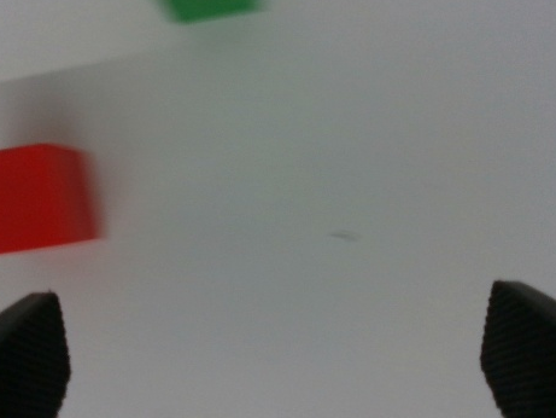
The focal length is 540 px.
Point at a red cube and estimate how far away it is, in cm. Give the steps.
Location: (28, 199)
Edge pixels: (21, 146), (36, 249)
Size in the image = sqrt((36 - 21)^2 + (249 - 146)^2) = 104 px
Actual size ≈ 4.9 cm
Distance = focal length * actual size / size in the image = 540 * 4.9 / 104 = 25.4 cm
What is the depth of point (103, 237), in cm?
30.8
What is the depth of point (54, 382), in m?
0.12
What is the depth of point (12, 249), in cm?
25.7
